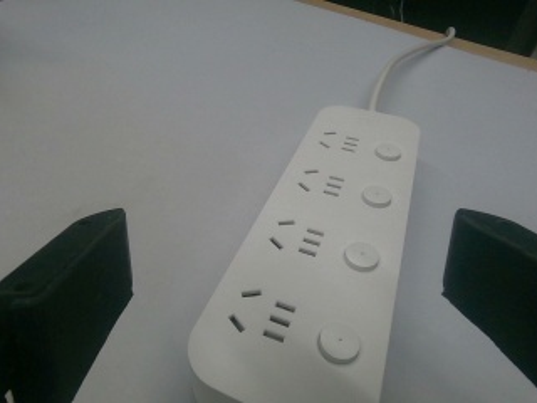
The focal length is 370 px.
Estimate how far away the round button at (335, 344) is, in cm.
12.9
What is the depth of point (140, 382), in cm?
14.8
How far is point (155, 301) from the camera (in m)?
0.175
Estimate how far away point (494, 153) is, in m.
0.269
